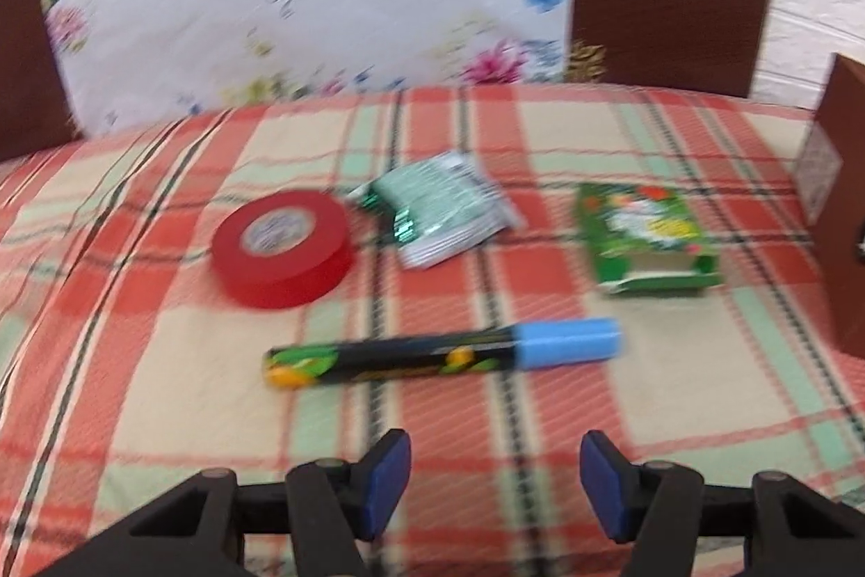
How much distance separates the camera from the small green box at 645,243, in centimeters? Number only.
22.9
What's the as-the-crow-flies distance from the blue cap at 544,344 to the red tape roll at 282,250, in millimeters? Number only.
124
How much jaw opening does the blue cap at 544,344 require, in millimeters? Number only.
16
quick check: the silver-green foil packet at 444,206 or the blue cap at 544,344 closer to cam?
blue cap
